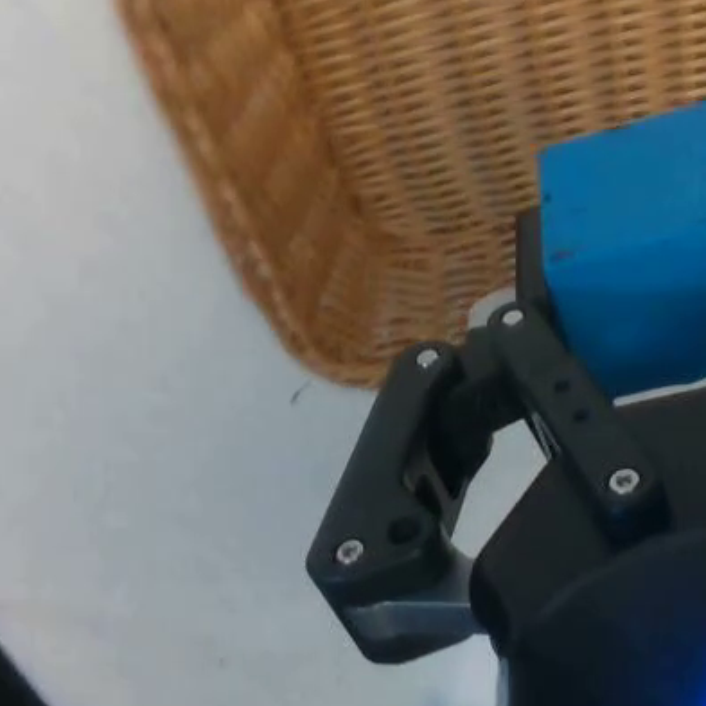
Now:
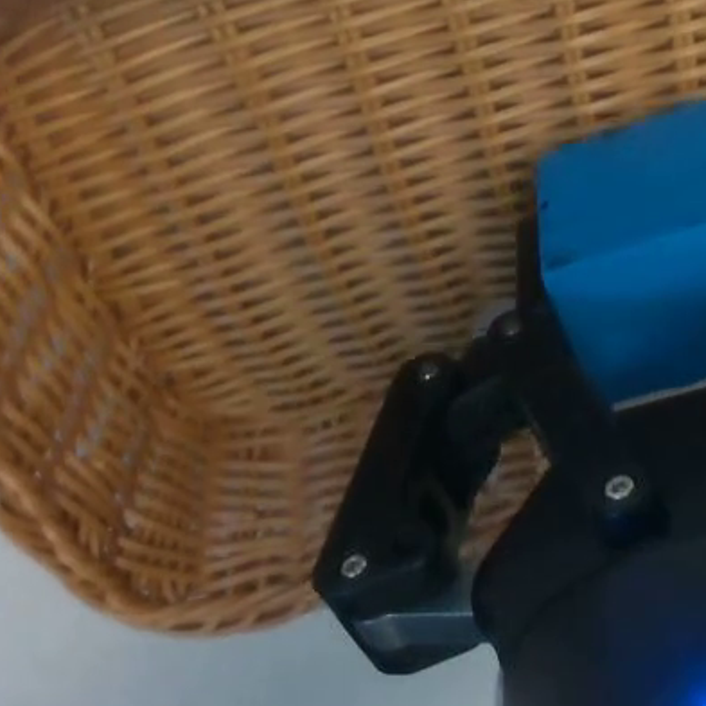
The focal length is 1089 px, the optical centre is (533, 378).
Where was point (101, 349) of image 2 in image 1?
[315, 172]
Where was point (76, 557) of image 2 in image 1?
[290, 315]
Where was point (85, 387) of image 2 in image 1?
[303, 197]
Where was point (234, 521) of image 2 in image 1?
[391, 311]
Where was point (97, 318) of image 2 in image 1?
[315, 149]
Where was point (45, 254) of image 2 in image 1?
[289, 96]
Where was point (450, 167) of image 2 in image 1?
[579, 56]
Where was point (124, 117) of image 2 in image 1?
[356, 0]
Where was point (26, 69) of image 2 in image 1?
out of view
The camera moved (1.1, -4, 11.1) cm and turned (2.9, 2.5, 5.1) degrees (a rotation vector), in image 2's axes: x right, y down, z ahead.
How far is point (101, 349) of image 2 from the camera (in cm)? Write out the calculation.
Match in image 1: (315, 172)
Lens distortion: small
Corrected for the turn = (315, 172) rotated by (-2.9, -2.5, -5.1) degrees = (252, 249)
Shift in x = 252 - 101 = 151 px
Pixels from centre = 252 - 533 = -281 px
Depth = (focal length · move right - pixels from centre · move ahead) / shift = (1089 · 1.1 - (-281) · 11.1) / 151 = (1197.9 - (-3119.1)) / 151 = 4317 / 151 = 28.6 cm
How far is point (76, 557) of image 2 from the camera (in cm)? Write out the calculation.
Match in image 1: (290, 315)
Lens distortion: small
Corrected for the turn = (290, 315) rotated by (-2.9, -2.5, -5.1) degrees = (238, 394)
Shift in y = 394 - 557 = -163 px
Pixels from centre = 394 - 378 = 16 px
Depth = (focal length · move down - pixels from centre · move ahead) / shift = (1089 · (-4) - 16 · 11.1) / (-163) = (-4356 - 177.6) / (-163) = -4533.6 / (-163) = 27.8 cm
